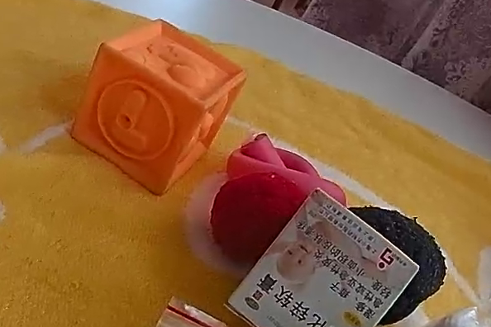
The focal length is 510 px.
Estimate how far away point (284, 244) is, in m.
0.17
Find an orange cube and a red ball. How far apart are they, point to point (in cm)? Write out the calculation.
Orange cube: pixel (159, 95), depth ≈ 20.4 cm
Red ball: pixel (251, 207), depth ≈ 20.1 cm
Offset in the image plane ≈ 5.9 cm
Depth offset = 20.4 - 20.1 = 0.3 cm
Total distance = sqrt(offset in the image plane^2 + depth offset^2) = sqrt(5.9^2 + 0.3^2) = 5.9 cm
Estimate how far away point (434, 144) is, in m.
0.40
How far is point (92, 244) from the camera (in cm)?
19.9
